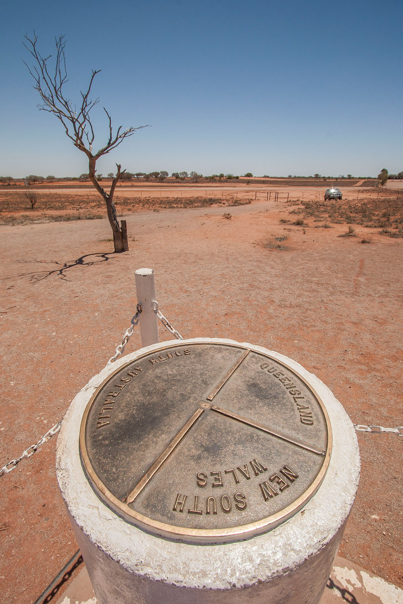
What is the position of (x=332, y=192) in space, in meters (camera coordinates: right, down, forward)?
(13.16, -10.92, 30.17)

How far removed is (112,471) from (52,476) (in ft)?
4.79

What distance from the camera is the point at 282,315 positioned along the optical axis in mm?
5176

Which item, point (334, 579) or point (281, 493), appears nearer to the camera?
point (281, 493)

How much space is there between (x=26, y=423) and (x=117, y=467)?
2008 mm

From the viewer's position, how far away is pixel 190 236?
472 inches

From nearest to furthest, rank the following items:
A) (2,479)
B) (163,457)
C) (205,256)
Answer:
(163,457), (2,479), (205,256)

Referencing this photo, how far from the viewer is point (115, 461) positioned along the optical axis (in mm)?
1564

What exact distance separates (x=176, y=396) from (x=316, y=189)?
55.8 metres

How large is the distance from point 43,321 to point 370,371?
4.95 meters

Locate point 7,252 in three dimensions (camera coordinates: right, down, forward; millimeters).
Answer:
(-6296, -1598, 9773)

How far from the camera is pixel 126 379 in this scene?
7.09 feet

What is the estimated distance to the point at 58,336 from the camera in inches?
180

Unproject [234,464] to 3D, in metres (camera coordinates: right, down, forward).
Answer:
(0.17, 0.82, 1.53)

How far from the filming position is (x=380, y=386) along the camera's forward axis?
3467 mm

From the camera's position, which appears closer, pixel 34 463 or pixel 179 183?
pixel 34 463

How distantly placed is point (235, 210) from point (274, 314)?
17.0 metres

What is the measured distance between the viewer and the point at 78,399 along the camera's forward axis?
205 cm

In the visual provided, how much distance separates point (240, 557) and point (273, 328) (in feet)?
12.0

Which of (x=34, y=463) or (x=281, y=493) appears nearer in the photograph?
(x=281, y=493)

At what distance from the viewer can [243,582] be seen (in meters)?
1.19

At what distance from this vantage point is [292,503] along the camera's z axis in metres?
1.38

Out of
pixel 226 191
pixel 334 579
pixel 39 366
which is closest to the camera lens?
pixel 334 579
